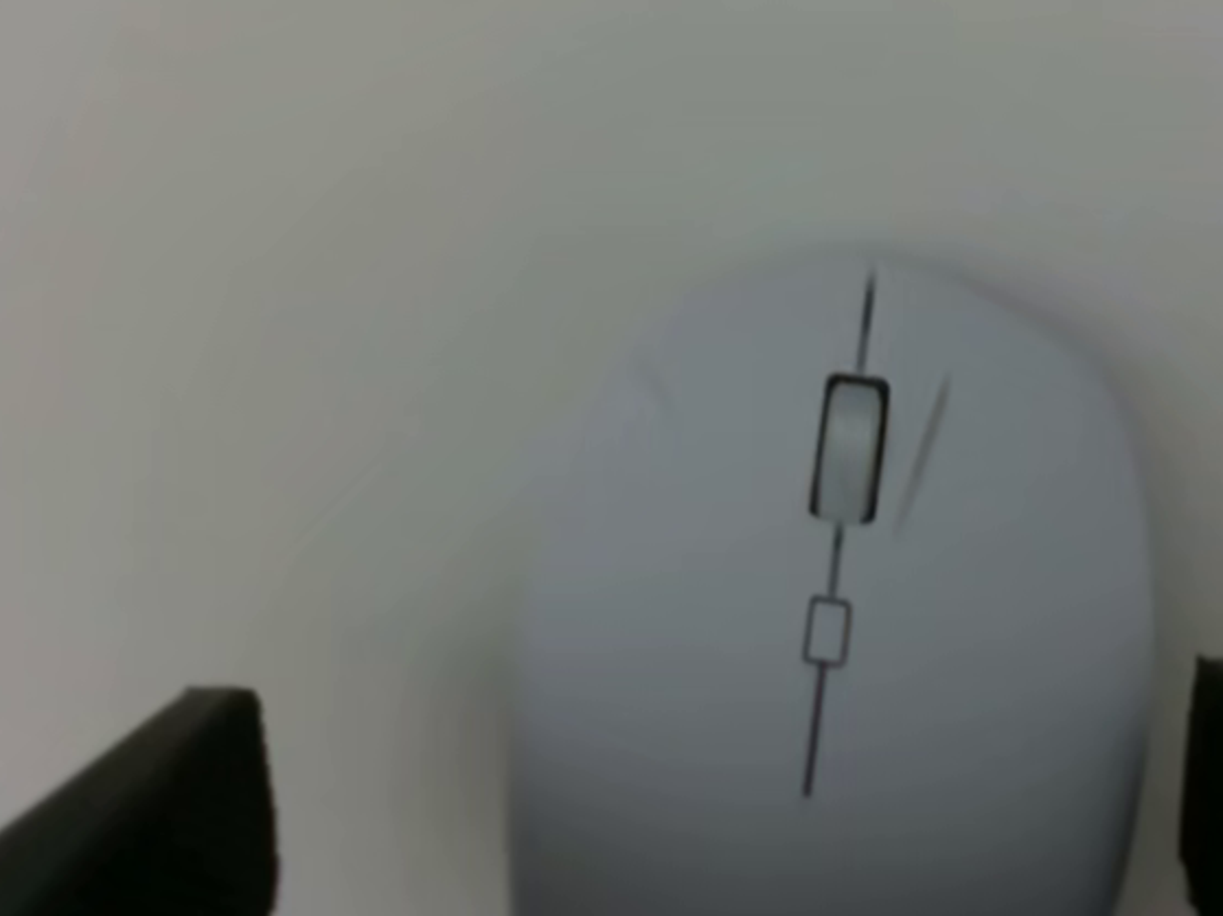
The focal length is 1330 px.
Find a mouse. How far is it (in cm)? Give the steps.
Position in the image: (836, 649)
Edge pixels: (527, 586), (1149, 586)
Size in pixels = 1149 - 527 = 622 px
Real size ≈ 6.8 cm
Distance from the camera = focal length × real size / size in pixels = 1330 × 6.8 / 622 = 14.5 cm
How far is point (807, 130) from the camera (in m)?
0.184
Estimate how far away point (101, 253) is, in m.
0.187
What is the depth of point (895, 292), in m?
0.155
